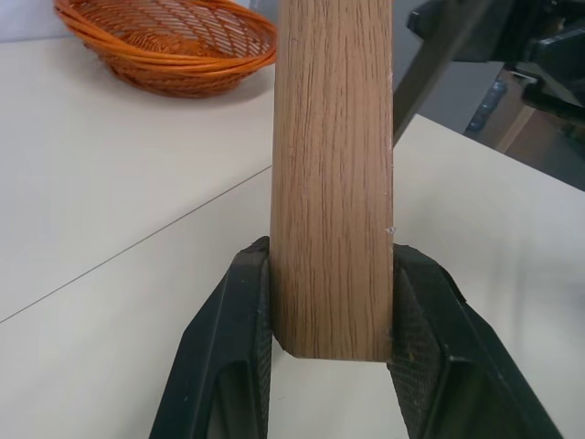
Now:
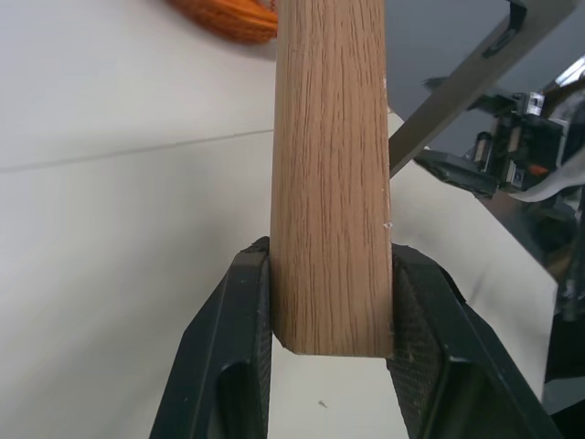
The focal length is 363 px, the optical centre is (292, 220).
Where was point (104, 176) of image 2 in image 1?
[116, 277]
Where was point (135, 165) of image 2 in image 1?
[143, 255]
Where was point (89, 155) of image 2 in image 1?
[97, 262]
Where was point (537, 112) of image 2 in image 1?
moved
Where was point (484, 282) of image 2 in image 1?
[541, 243]
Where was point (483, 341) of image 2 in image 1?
on the gripper
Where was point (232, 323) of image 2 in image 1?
on the gripper
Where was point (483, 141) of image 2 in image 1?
moved
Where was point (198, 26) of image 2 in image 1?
[169, 96]
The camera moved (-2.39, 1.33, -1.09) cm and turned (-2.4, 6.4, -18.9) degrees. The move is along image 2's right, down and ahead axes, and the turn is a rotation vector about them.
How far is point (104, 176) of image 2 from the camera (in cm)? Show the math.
In image 1: (116, 277)
Lens distortion: small
Without the rotation = (116, 277) rotated by (2.4, -6.4, 18.9) degrees = (57, 194)
Disparity in x = 57 − 104 = -47 px
Pixels from centre = 57 − 292 = -235 px
Depth = (focal length × move right − pixels from centre × move ahead) ÷ disparity = (363 × (-2.39) − (-235) × (-1.09)) ÷ (-47) = (-867.57 − 256.15) ÷ (-47) = -1123.72 ÷ (-47) = 23.9 cm
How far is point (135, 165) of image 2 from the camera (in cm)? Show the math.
In image 1: (143, 255)
Lens distortion: small
Without the rotation = (143, 255) rotated by (2.4, -6.4, 18.9) degrees = (93, 182)
Disparity in x = 93 − 135 = -42 px
Pixels from centre = 93 − 292 = -199 px
Depth = (focal length × move right − pixels from centre × move ahead) ÷ disparity = (363 × (-2.39) − (-199) × (-1.09)) ÷ (-42) = (-867.57 − 216.91) ÷ (-42) = -1084.48 ÷ (-42) = 25.8 cm
